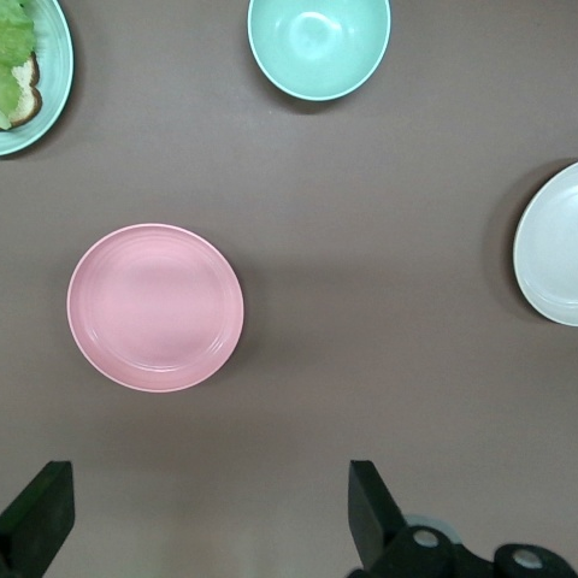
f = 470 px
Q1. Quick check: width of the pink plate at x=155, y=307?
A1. Roughly 7.8 in.

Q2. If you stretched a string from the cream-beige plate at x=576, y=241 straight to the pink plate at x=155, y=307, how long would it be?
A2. ~19.4 in

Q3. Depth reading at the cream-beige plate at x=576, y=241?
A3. The depth is 21.1 in.

